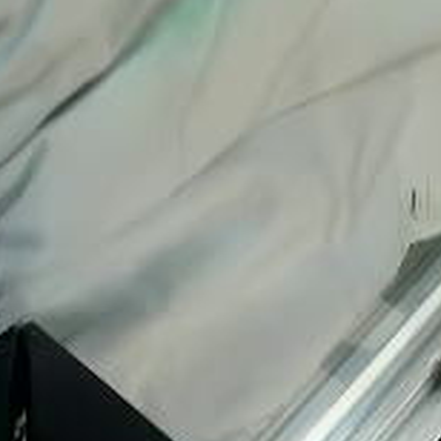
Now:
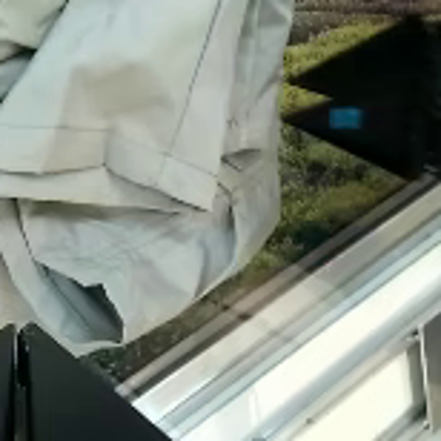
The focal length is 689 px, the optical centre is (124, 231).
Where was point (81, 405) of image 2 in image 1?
on the gripper
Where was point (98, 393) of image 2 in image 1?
on the gripper
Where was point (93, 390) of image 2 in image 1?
on the gripper
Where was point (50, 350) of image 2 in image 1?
on the gripper
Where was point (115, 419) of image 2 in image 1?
on the gripper
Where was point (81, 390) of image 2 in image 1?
on the gripper
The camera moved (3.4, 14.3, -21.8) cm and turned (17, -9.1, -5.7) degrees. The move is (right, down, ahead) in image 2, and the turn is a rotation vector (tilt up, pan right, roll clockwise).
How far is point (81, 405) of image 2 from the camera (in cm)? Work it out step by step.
In image 1: it moves with the camera, so can't triangulate
Depth ≈ 11.7 cm
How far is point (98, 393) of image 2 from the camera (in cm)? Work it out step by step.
In image 1: it moves with the camera, so can't triangulate
Depth ≈ 12.1 cm
